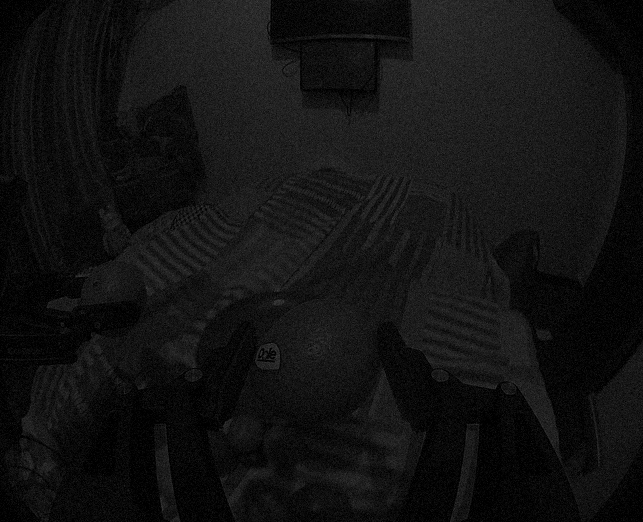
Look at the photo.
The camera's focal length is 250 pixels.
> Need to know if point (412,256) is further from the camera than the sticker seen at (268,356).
yes
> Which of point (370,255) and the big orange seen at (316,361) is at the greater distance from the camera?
point (370,255)
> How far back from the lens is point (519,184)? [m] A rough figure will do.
1.00 m
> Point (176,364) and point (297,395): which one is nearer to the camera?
point (297,395)
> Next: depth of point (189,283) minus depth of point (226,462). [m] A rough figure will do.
0.21 m
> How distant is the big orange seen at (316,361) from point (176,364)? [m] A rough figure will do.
0.24 m
